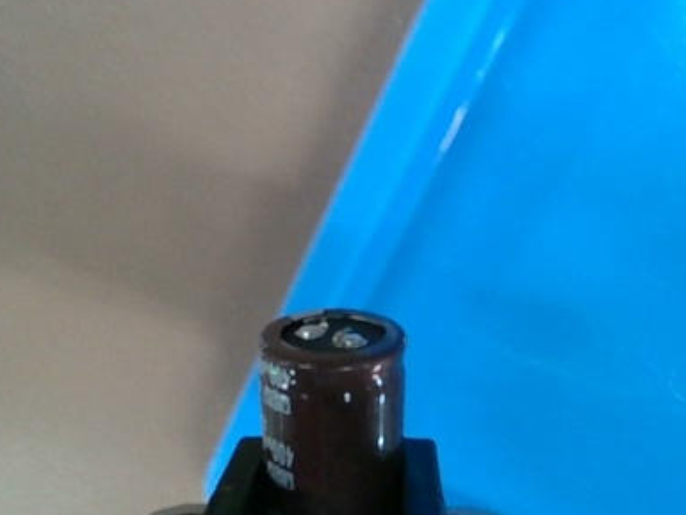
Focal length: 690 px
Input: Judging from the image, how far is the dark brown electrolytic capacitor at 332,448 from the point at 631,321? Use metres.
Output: 0.132 m
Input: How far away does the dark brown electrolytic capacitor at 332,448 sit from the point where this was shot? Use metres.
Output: 0.134 m
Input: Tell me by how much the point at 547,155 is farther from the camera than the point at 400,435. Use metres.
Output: 0.062 m
